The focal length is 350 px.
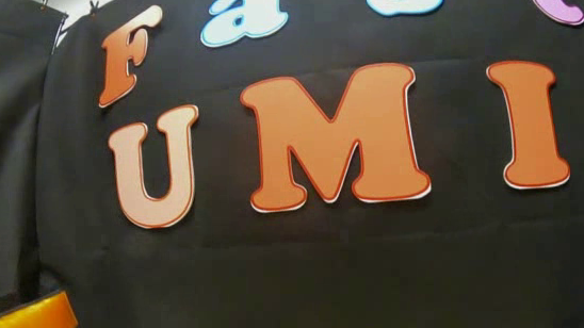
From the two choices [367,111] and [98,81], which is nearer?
[367,111]

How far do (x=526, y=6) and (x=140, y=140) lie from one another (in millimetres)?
1023

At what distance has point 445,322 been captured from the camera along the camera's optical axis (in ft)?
1.813

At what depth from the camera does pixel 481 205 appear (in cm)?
57.6

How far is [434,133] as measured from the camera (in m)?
0.616

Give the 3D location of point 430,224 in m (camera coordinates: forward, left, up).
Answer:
(0.595, -0.260, -0.122)

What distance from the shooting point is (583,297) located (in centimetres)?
47.6

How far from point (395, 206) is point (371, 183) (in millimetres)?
67

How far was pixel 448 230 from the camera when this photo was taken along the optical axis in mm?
584

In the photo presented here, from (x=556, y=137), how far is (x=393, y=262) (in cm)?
45.9

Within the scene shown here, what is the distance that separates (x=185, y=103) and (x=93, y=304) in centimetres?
61.2

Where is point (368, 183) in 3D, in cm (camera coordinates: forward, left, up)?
(62.9, -14.3, -4.0)

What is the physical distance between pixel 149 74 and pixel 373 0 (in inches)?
22.89

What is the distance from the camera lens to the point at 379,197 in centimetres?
61.9

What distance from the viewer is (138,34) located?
0.863 metres

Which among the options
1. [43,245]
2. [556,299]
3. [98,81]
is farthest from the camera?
[98,81]

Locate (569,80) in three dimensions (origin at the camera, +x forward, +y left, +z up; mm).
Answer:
(553, -600, 254)

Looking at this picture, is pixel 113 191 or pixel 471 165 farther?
pixel 113 191

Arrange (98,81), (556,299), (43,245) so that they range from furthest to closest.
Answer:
(98,81)
(43,245)
(556,299)

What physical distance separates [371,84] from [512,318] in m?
0.617

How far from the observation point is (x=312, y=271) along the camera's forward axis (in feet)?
2.090

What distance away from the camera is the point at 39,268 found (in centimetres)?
68.2
